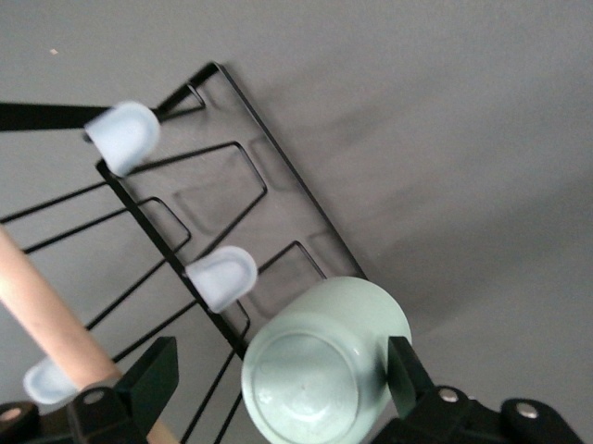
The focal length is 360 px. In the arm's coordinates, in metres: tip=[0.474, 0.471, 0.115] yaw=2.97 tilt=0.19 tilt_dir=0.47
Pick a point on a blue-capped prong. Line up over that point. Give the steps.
Blue-capped prong: at (223, 276)
Going straight down, the gripper lands at: (275, 353)
Gap right in the picture ≈ -0.014 m
Gap up in the picture ≈ 0.045 m
Picture right, in the arm's axes = (cos(yaw), sin(yaw)) = (cos(2.97), sin(2.97)) = (-0.985, 0.171)
Picture up, in the arm's axes = (-sin(yaw), cos(yaw)) = (-0.171, -0.985)
Move = gap right × picture right + gap up × picture up = -0.014 × (-0.985, 0.171) + 0.045 × (-0.171, -0.985) = (0.006, -0.047) m
Target = tip + move = (0.474, 0.471) + (0.006, -0.047) = (0.480, 0.424) m
Distance to move = √(0.006² + (-0.047)²) = 0.047 m
Lined up already (within 0.02 m)? 0.047 ≥ 0.02, so no
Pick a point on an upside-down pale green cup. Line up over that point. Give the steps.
Upside-down pale green cup: at (325, 370)
Going straight down, the gripper lands at: (275, 353)
Gap right in the picture ≈ 0.024 m
Gap up in the picture ≈ 0.004 m
Picture right, in the arm's axes = (cos(yaw), sin(yaw)) = (cos(2.97), sin(2.97)) = (-0.985, 0.171)
Picture up, in the arm's axes = (-sin(yaw), cos(yaw)) = (-0.171, -0.985)
Move = gap right × picture right + gap up × picture up = 0.024 × (-0.985, 0.171) + 0.004 × (-0.171, -0.985) = (-0.024, 0.000) m
Target = tip + move = (0.474, 0.471) + (-0.024, 0.000) = (0.450, 0.471) m
Distance to move = √((-0.024)² + 0.000²) = 0.024 m
Lined up already (within 0.02 m)? 0.024 ≥ 0.02, so no
